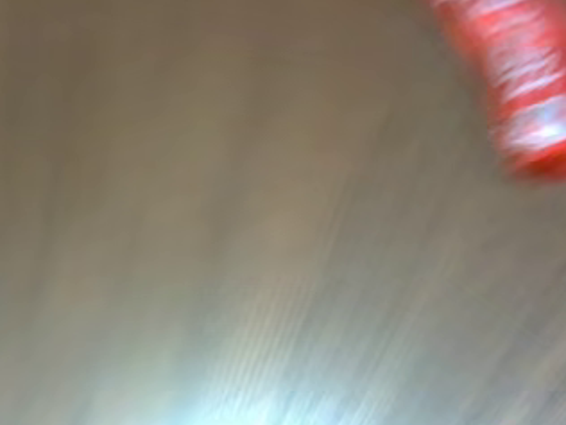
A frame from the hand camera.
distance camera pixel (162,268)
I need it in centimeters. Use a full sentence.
Pixel (162,268) lies at roughly 27.9 cm from the camera.
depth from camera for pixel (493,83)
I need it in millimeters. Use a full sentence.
The z-distance from the camera to pixel (493,83) is 216 mm.
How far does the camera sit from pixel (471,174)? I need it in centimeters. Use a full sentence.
From where the picture was taken, pixel (471,174) is about 22.5 cm away.
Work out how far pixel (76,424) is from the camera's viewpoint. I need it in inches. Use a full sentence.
Relative to the camera, pixel (76,424) sits at a depth of 12.7 in.
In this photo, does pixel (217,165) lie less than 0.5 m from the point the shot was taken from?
Yes
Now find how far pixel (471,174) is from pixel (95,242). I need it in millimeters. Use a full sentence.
Pixel (95,242) and pixel (471,174) are 178 mm apart.
